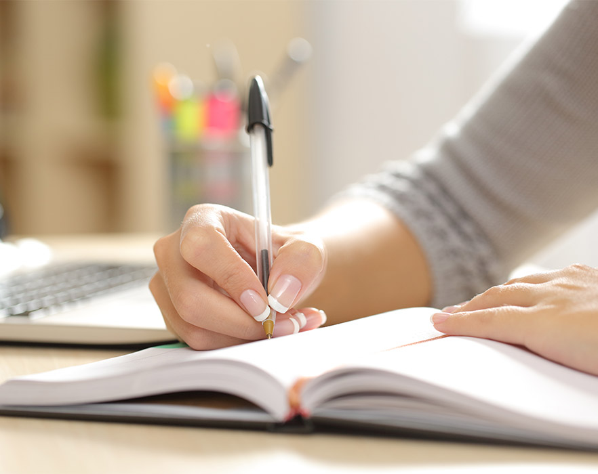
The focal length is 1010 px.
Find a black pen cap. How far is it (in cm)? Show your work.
Location: (260, 112)
Edges: (253, 76), (269, 165)
Size in the image = sqrt((269 - 253)**2 + (165 - 76)**2) = 90 px
Actual size ~ 5.3 cm
Distance = focal length * actual size / size in the image = 1010 * 5.3 / 90 = 59.5 cm
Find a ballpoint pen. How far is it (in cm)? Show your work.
Location: (261, 183)
Edges: (257, 76), (269, 338)
Size in the image = sqrt((269 - 257)**2 + (338 - 76)**2) = 262 px
Actual size ~ 15.5 cm
Distance = focal length * actual size / size in the image = 1010 * 15.5 / 262 = 59.8 cm
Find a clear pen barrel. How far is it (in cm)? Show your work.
Location: (262, 202)
Edges: (257, 125), (266, 288)
Size in the image = sqrt((266 - 257)**2 + (288 - 125)**2) = 163 px
Actual size ~ 9.5 cm
Distance = focal length * actual size / size in the image = 1010 * 9.5 / 163 = 58.9 cm
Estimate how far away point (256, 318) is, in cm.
54.6
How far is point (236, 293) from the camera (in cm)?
54.6
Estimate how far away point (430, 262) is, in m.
0.781
